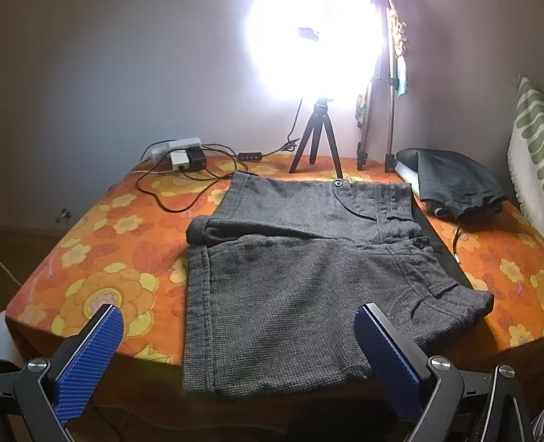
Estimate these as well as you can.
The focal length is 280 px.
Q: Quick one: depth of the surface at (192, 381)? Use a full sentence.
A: Looking through the camera, the surface at (192, 381) is about 8.8 inches away.
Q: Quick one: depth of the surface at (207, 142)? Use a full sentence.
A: Looking through the camera, the surface at (207, 142) is about 30.2 inches away.
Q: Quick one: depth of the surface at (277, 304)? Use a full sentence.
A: Looking through the camera, the surface at (277, 304) is about 12.1 inches away.
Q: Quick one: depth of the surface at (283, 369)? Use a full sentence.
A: Looking through the camera, the surface at (283, 369) is about 9.7 inches away.
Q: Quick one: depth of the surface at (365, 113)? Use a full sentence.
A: Looking through the camera, the surface at (365, 113) is about 25.1 inches away.
